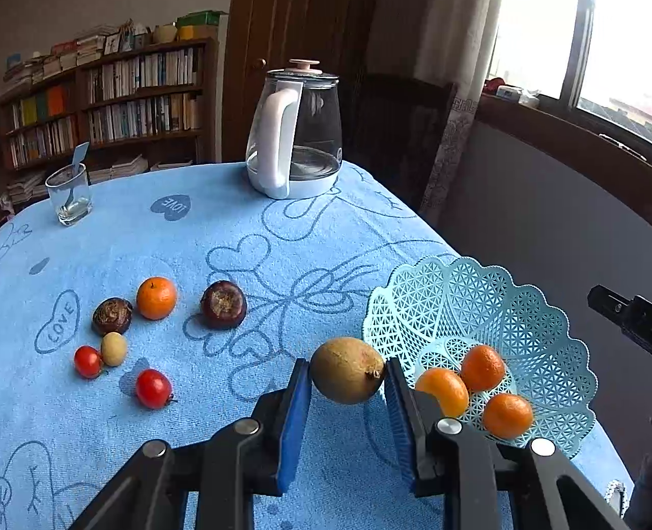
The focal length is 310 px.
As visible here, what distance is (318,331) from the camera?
272 mm

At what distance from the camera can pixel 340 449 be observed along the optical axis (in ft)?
0.62

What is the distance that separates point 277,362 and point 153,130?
1781mm

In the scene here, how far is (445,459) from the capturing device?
0.06 meters

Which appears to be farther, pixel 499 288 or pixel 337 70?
pixel 337 70

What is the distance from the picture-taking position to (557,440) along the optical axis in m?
0.16

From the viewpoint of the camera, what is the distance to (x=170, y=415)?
0.19 m

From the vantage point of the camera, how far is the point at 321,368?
0.360 ft

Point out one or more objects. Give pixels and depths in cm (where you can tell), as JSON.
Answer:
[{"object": "turquoise lattice basket", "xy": [544, 322], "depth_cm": 25.3}, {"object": "glass kettle", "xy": [295, 129]}, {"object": "drinking glass", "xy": [69, 194]}, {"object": "brownish-yellow fruit", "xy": [347, 369], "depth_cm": 10.8}, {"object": "small yellow fruit", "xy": [113, 349], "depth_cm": 20.7}]

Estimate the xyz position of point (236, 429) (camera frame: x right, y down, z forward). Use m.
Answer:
(-0.025, 0.043, 0.072)

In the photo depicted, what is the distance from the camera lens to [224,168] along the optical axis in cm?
52.8

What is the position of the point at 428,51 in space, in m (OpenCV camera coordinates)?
(0.371, -0.826, 0.943)

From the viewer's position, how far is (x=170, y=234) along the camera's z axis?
358mm

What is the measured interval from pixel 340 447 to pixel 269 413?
0.453 feet

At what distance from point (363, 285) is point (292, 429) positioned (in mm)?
253

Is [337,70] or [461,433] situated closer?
[461,433]

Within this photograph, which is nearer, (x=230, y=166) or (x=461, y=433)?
(x=461, y=433)

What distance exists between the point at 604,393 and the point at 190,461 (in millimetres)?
841
